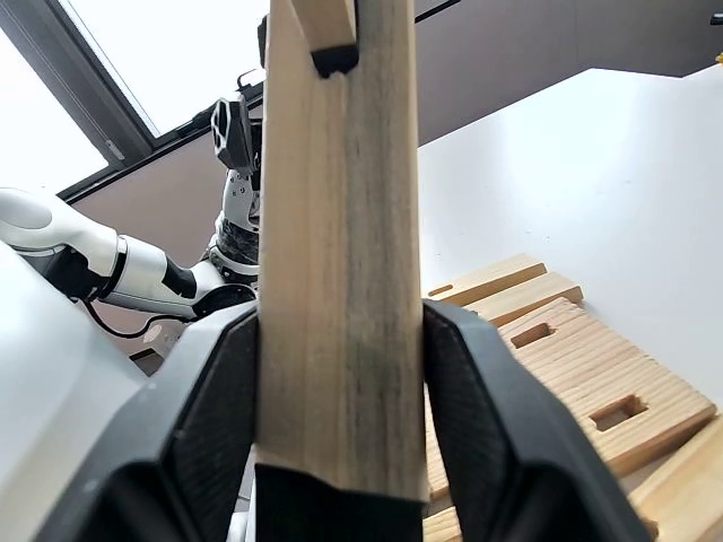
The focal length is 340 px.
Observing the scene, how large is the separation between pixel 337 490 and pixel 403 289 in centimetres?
5.1

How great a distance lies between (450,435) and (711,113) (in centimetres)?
67.5

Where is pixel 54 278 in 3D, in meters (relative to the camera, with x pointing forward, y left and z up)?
(0.320, 0.282, 0.011)

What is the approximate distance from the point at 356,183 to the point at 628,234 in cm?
40.8

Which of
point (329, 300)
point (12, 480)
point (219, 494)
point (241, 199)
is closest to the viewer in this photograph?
point (219, 494)

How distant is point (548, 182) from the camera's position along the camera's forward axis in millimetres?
505

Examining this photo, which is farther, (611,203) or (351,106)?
(611,203)

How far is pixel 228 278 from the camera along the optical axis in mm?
448

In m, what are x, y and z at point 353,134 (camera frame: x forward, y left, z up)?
(0.096, 0.001, 0.043)

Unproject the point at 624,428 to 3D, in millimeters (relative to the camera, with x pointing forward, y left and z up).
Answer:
(219, -172, -89)

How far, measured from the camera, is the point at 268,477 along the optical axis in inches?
3.30

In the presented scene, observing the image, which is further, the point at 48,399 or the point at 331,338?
the point at 48,399

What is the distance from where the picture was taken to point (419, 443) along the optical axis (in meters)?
0.08

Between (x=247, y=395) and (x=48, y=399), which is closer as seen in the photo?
(x=247, y=395)

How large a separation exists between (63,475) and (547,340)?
346 millimetres

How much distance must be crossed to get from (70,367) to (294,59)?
0.24 m

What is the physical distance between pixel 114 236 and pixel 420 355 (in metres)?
0.39

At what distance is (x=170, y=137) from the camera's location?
1.29 meters

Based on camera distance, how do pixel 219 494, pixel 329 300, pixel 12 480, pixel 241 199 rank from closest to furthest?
pixel 219 494
pixel 329 300
pixel 12 480
pixel 241 199

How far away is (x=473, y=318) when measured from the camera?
3.14 inches

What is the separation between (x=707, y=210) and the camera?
35.0 cm

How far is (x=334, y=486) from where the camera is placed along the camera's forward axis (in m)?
0.08

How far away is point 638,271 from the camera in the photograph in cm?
33.4
